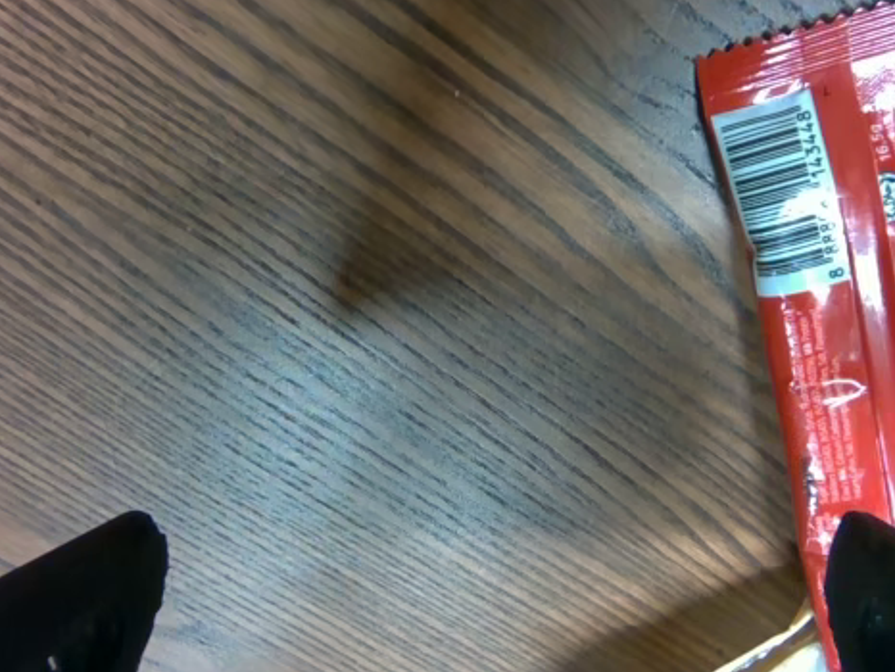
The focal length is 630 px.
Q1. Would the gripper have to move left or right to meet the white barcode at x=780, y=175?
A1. right

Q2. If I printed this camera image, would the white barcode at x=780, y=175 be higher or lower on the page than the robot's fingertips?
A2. higher

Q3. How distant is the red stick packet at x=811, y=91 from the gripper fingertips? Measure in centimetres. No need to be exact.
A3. about 9 centimetres

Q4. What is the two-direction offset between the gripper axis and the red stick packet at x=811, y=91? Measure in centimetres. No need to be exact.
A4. right 5 centimetres, up 6 centimetres

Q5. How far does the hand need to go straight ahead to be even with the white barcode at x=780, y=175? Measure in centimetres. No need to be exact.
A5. about 3 centimetres

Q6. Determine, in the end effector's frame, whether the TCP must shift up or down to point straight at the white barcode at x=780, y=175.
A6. up

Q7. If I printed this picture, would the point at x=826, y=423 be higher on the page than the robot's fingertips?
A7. yes

